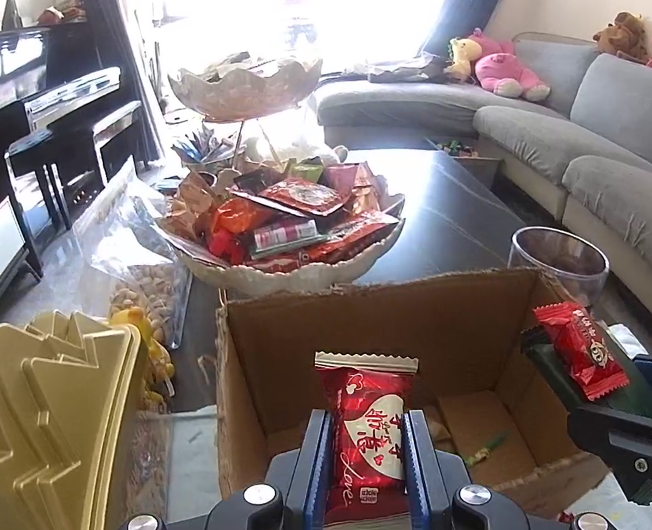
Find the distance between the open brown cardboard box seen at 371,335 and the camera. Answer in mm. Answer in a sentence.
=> It's roughly 265 mm from the lens.
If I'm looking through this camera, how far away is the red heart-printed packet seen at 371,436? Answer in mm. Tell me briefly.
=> 103 mm from the camera.
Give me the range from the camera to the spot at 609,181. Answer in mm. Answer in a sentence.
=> The camera is 903 mm from the spot at 609,181.
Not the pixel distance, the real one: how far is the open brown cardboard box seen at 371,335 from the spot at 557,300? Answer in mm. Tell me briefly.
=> Straight line: 137 mm.
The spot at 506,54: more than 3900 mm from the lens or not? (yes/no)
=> no
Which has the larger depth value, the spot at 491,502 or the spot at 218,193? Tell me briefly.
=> Probably the spot at 218,193.
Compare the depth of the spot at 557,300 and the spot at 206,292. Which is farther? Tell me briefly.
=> Probably the spot at 206,292.
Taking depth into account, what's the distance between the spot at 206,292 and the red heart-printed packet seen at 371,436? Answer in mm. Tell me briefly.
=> Estimated: 438 mm.
